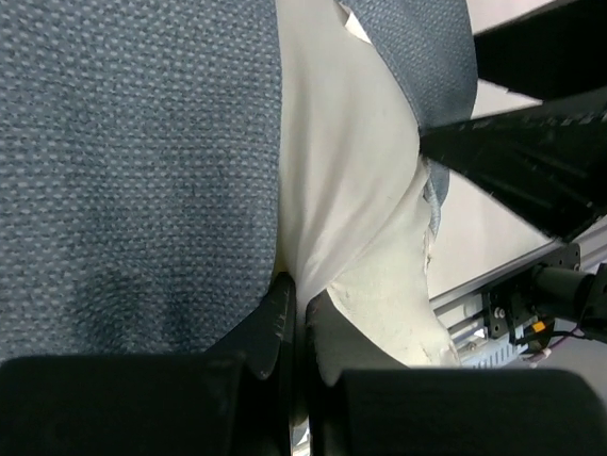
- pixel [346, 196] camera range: 143 millimetres.
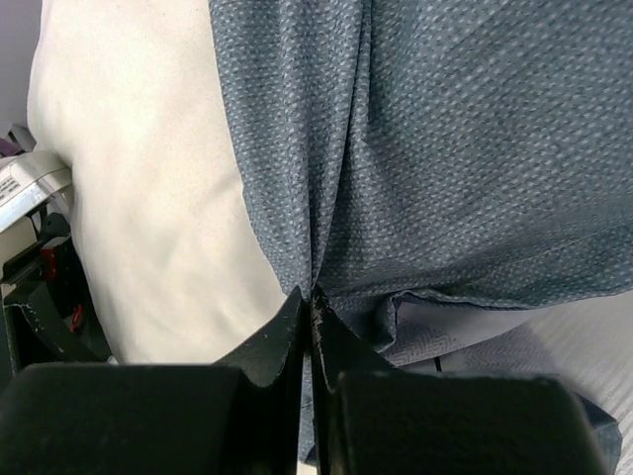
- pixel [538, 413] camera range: 34 millimetres.
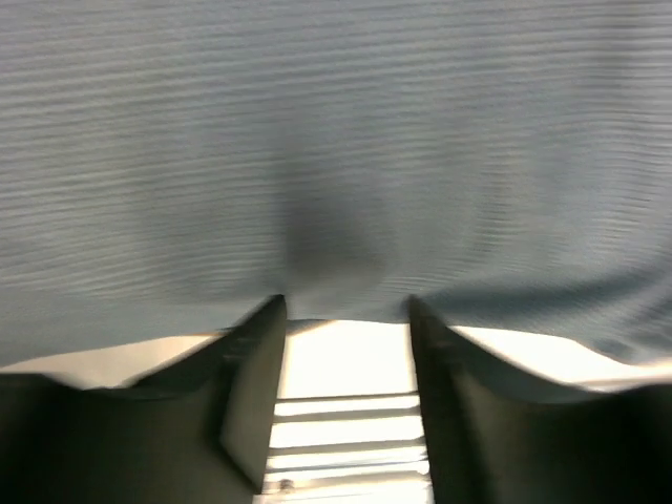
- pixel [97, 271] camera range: 129 millimetres.
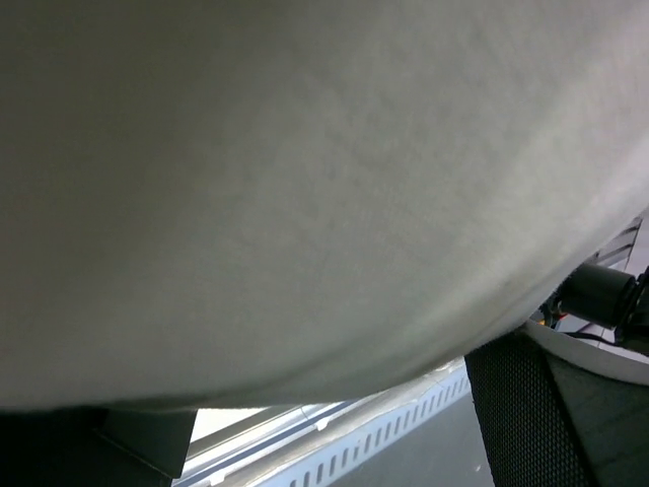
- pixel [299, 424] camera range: 236 millimetres.
